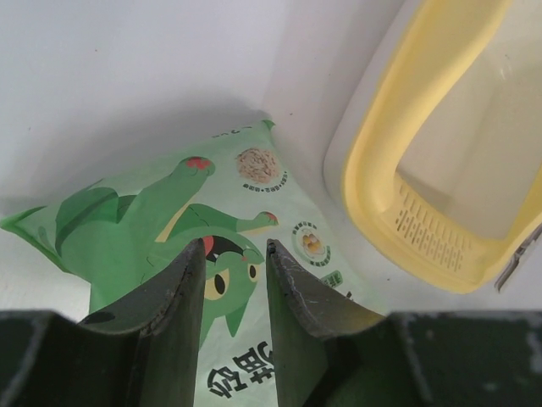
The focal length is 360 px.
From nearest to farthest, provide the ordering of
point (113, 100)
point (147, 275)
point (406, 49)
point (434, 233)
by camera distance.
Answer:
point (147, 275), point (113, 100), point (406, 49), point (434, 233)

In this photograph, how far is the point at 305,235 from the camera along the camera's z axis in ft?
0.94

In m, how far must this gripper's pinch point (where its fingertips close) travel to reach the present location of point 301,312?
0.07

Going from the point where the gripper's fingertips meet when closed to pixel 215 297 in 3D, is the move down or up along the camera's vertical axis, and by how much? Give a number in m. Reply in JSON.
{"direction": "down", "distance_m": 0.045}

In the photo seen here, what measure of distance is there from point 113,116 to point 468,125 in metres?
0.48

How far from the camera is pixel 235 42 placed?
37.0 centimetres

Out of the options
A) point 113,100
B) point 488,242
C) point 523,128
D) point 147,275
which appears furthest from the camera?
point 523,128

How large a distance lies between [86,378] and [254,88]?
1.226ft

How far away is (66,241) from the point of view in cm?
26.0

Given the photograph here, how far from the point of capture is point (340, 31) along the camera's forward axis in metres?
0.43

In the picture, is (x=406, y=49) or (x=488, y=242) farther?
(x=488, y=242)

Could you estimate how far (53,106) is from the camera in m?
0.30

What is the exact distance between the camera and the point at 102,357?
0.142 ft

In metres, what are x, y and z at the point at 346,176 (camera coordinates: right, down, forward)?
(0.069, -0.025, 0.344)

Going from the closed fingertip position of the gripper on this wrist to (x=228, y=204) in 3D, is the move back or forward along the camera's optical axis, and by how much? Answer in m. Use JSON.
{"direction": "forward", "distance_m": 0.125}

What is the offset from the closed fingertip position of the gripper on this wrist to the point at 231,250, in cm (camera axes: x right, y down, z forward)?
(-1.3, 1.5, 10.6)

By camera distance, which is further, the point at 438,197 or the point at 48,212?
the point at 438,197

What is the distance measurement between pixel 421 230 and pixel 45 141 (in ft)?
1.24

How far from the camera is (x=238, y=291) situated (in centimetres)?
24.6

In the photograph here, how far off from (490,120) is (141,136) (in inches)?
19.09

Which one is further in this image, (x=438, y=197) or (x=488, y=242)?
(x=438, y=197)

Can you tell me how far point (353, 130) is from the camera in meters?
0.37

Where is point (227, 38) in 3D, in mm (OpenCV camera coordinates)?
(-45, -167, 365)

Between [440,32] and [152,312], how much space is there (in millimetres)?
369

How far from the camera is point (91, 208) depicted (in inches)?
10.42

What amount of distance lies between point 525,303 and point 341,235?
43.6 centimetres

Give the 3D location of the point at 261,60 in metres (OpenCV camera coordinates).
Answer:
(-0.011, -0.151, 0.386)
